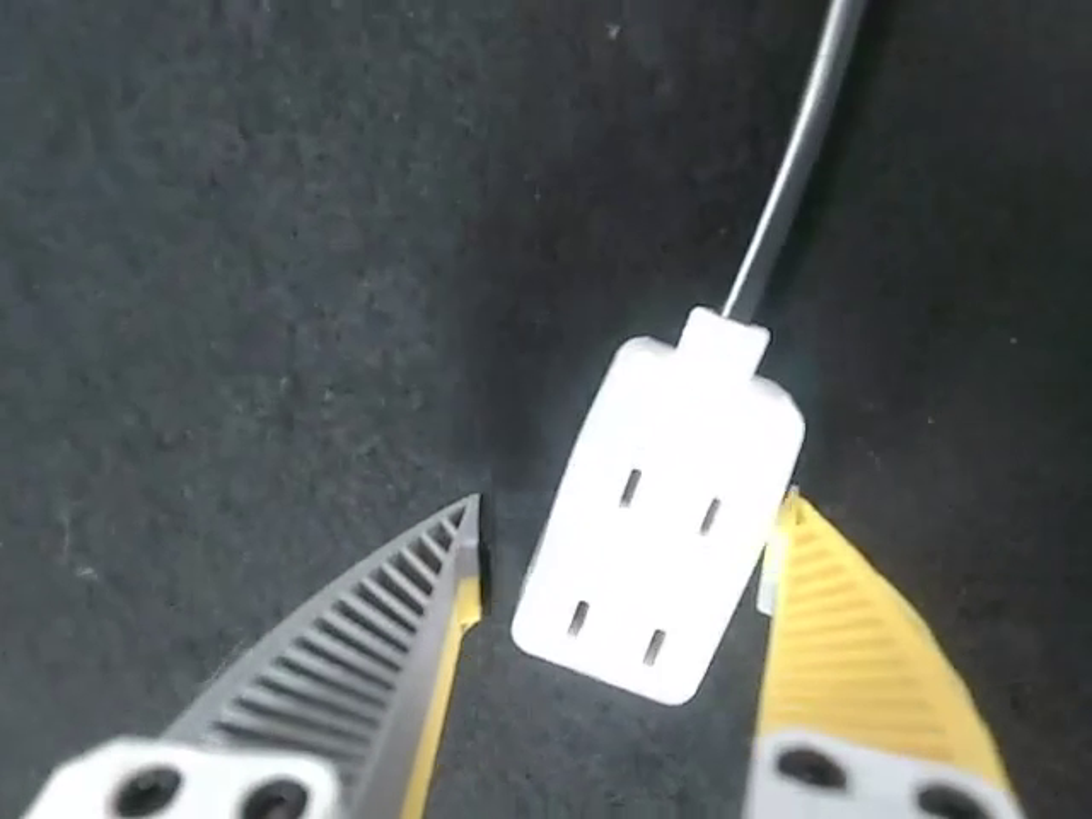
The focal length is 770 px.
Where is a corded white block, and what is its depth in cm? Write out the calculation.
Pixel: (688, 444)
Endpoints: (601, 680), (734, 322)
Span in the image = sqrt((734 - 601)^2 + (680 - 322)^2) = 382 px
Real span ≈ 5.7 cm
Distance = focal length * real span / span in the image = 770 * 5.7 / 382 = 11.5 cm
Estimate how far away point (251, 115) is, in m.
0.119
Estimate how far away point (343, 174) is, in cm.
12.0
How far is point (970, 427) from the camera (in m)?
0.119
